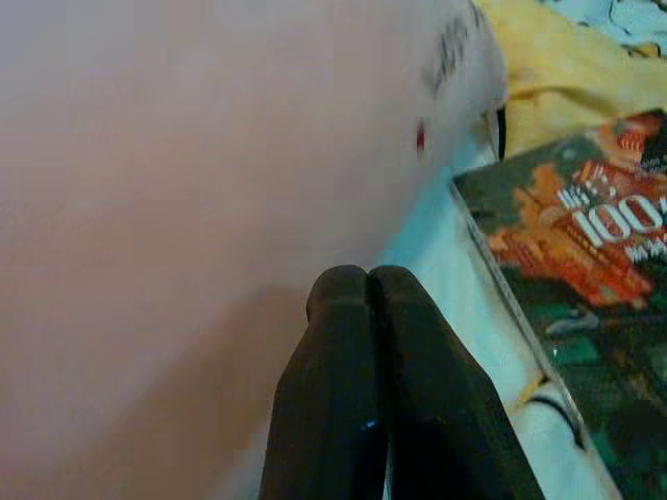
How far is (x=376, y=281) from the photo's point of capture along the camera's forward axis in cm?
8.8

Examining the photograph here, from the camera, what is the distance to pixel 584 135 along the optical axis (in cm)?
27.8

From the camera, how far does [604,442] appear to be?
0.193 metres

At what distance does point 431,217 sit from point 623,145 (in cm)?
13.5

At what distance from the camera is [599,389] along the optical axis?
8.07 inches

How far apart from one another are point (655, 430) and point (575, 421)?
3.3 cm

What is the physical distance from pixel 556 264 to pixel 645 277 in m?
0.045

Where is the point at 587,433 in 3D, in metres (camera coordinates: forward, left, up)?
(0.196, -0.121, -0.090)

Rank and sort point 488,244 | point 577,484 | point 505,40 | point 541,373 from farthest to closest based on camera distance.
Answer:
point 505,40, point 488,244, point 541,373, point 577,484

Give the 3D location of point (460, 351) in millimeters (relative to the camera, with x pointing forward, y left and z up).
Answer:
(69, -21, -18)

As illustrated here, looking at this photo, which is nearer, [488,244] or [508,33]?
[488,244]

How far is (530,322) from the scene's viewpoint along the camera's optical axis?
0.228 metres

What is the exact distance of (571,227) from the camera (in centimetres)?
25.1

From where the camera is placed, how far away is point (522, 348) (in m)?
0.225

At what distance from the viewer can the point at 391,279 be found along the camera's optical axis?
0.282ft

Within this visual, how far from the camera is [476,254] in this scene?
0.847 feet

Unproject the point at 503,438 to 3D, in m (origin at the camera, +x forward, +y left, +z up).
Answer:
(0.059, -0.024, -0.028)

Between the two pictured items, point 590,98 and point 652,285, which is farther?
point 590,98

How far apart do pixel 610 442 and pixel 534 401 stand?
3.5 centimetres

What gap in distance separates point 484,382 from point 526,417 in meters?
0.165

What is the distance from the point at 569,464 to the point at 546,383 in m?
0.038

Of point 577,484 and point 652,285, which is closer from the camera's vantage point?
point 577,484

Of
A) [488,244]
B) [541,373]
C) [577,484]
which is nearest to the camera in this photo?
[577,484]
